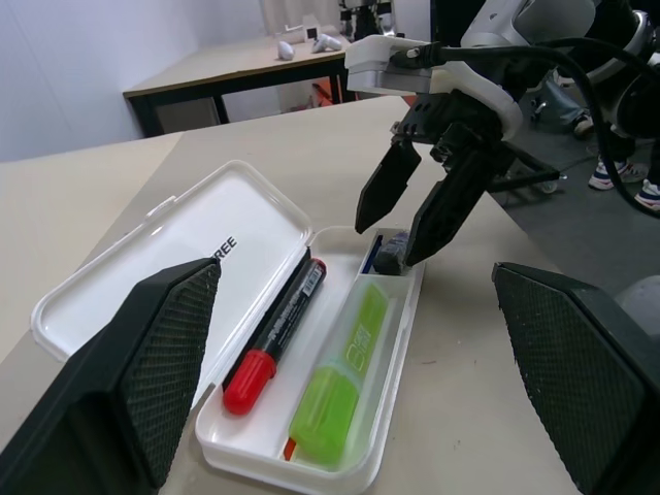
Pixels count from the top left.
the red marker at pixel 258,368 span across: 0.7 inches.
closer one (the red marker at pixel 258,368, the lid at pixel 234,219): The red marker.
